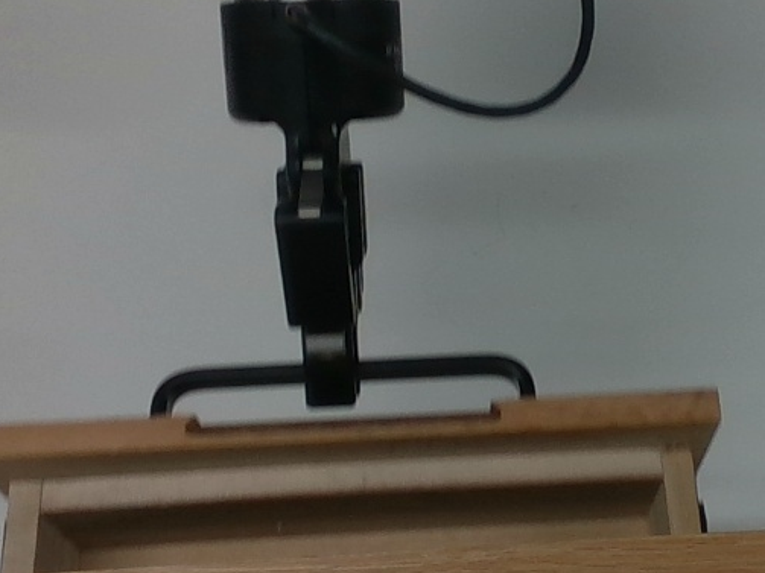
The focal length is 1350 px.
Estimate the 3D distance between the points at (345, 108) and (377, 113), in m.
0.02
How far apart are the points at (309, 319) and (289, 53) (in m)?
0.11
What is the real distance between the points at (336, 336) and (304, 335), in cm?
1.6
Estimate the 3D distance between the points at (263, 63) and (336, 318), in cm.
10.9
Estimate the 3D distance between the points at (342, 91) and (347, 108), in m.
0.007
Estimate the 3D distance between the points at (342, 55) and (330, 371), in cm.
13.3
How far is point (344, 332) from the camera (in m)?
0.58
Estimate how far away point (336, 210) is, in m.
0.53
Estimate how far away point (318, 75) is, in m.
0.54
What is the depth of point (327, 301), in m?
0.56
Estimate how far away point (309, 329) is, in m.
0.57
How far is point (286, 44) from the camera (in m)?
0.54
